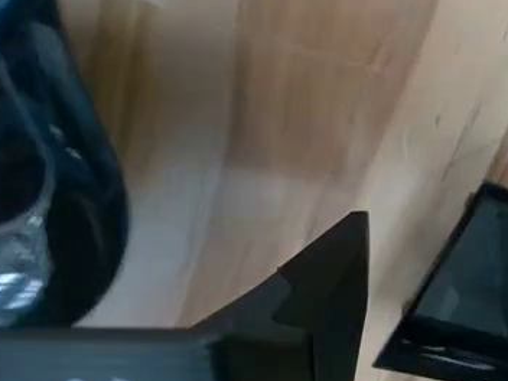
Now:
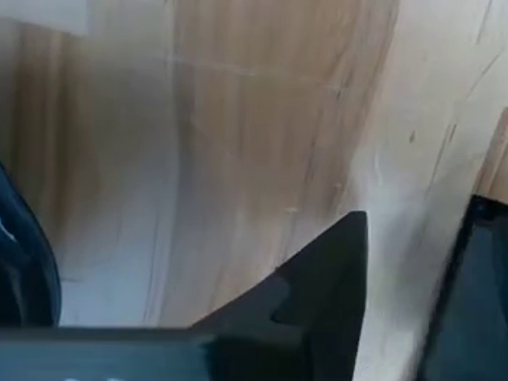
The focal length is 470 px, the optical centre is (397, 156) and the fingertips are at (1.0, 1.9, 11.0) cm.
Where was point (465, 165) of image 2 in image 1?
[482, 148]
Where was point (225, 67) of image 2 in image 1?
[281, 43]
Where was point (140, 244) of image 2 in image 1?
[186, 200]
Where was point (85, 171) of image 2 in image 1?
[146, 129]
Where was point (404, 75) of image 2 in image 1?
[437, 64]
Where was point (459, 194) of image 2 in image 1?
[473, 175]
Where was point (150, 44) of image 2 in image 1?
[217, 18]
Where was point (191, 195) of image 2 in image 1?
[236, 158]
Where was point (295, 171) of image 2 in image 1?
[332, 142]
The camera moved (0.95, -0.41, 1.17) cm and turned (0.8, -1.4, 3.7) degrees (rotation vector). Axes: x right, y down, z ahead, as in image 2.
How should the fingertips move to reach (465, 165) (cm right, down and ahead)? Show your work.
Same point in image 1: (482, 148)
Lens distortion: small
Without the rotation = (482, 148) rotated by (-0.8, 1.4, -3.7) degrees = (493, 149)
Disparity in x = 493 - 465 = 28 px
Pixels from centre = 493 - 397 = 96 px
Depth = (focal length × move right - pixels from centre × move ahead) / disparity = (470 × 0.95 - 96 × 1.17) / 28 = (446.5 - 112.32) / 28 = 334.18 / 28 = 11.9 cm
Right of the camera = (x - centre x) × depth / focal length = (465 - 397) × 11.9 / 470 = 1.7 cm
Down from the camera = (y - centre y) × depth / focal length = (165 - 156) × 11.9 / 470 = 0.2 cm
Offset = (right, down, depth) - fingertips = (1.7, 0.2, 11.9) - (1.0, 1.9, 11.0) = (0.7, -1.7, 0.9) cm
Between the fingers? maybe
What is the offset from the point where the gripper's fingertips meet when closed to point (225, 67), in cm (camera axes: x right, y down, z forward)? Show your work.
Same point in image 1: (281, 43)
Lens distortion: small
Without the rotation = (281, 43) rotated by (-0.8, 1.4, -3.7) degrees = (287, 58)
Disparity in x = 287 - 225 = 62 px
Pixels from centre = 287 - 397 = -110 px
Depth = (focal length × move right - pixels from centre × move ahead) / disparity = (470 × 0.95 - (-110) × 1.17) / 62 = (446.5 - (-128.7)) / 62 = 575.2 / 62 = 9.3 cm
Right of the camera = (x - centre x) × depth / focal length = (225 - 397) × 9.3 / 470 = -3.4 cm
Down from the camera = (y - centre y) × depth / focal length = (67 - 156) × 9.3 / 470 = -1.8 cm
Offset = (right, down, depth) - fingertips = (-3.4, -1.8, 9.3) - (1.0, 1.9, 11.0) = (-4.4, -3.7, -1.7) cm
Between the fingers? no
